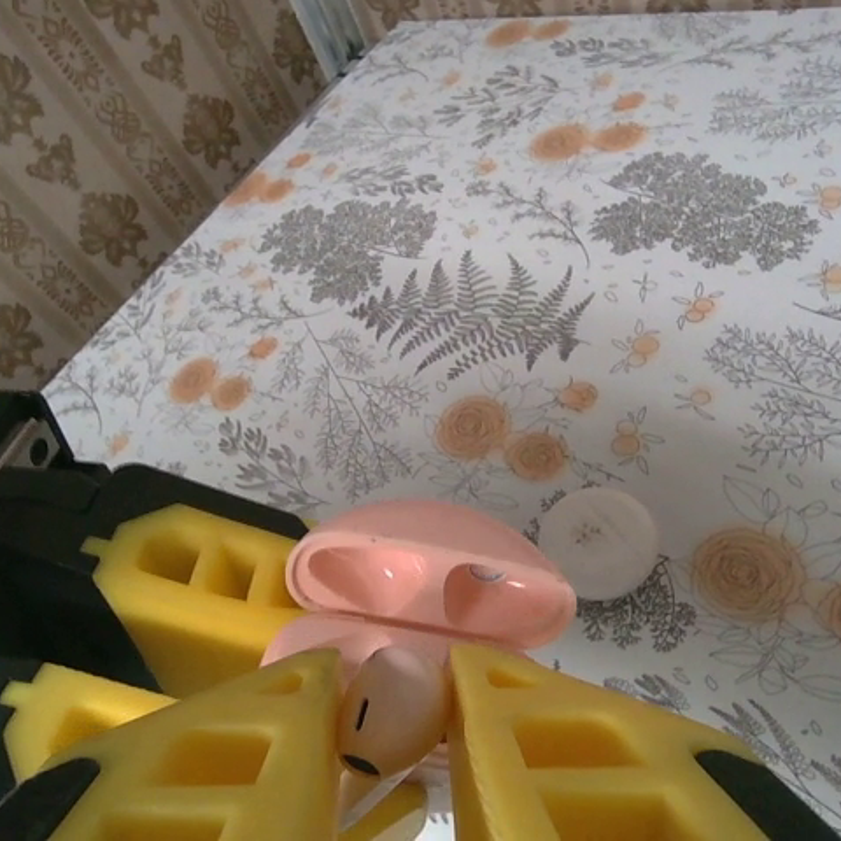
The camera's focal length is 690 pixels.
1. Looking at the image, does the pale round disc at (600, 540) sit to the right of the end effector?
yes
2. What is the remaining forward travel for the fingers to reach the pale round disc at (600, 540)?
roughly 6.5 inches
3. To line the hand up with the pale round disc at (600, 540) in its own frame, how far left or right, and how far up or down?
3.5 inches right / 3.6 inches down
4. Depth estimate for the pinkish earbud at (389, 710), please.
roughly 3.2 inches
